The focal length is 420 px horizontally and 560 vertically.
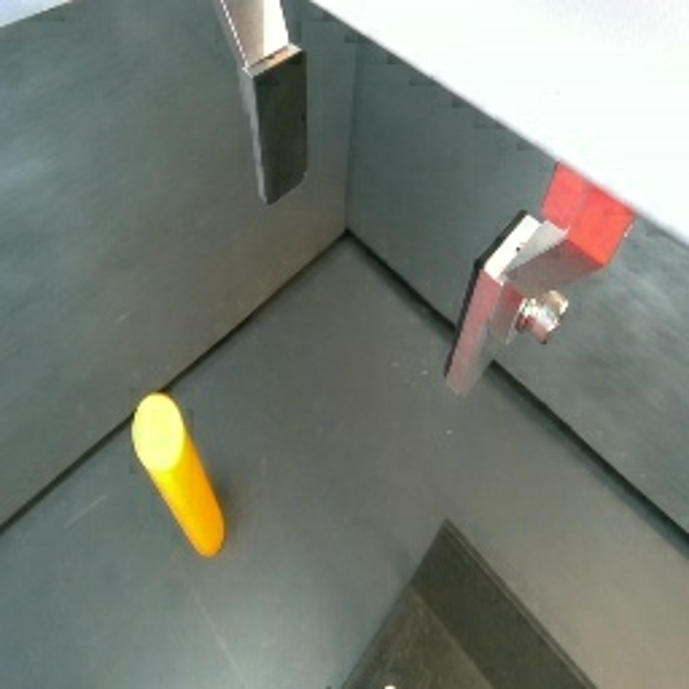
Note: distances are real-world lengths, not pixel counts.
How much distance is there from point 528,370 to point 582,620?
133 millimetres

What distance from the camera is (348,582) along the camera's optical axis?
0.27m

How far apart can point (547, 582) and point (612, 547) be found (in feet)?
0.17

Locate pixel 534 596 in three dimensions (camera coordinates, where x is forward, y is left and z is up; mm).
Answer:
(268, -127, -120)

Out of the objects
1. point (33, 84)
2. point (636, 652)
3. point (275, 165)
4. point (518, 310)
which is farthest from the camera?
point (33, 84)

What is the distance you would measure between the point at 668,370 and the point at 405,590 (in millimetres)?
210

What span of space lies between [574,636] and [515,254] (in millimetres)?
238

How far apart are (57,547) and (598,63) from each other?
0.34m

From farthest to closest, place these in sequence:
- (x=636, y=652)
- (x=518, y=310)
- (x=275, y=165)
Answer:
(x=636, y=652) > (x=275, y=165) > (x=518, y=310)

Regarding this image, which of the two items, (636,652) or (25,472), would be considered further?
(25,472)

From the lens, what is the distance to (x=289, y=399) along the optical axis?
0.34 meters

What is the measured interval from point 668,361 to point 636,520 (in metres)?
0.09

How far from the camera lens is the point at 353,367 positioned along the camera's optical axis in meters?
0.35

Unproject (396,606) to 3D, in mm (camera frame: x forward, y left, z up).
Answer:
(261, -38, -121)

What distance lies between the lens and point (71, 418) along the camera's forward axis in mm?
297

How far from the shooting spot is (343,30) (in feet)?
1.30

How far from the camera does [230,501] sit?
0.972 feet

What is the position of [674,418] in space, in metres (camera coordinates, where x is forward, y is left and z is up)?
(0.281, -0.228, -0.036)

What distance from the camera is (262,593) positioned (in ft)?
0.88

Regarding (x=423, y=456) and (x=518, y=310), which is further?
(x=423, y=456)

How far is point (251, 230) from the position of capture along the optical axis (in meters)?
0.36

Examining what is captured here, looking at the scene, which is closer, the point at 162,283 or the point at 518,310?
the point at 518,310

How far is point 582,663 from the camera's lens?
251 mm
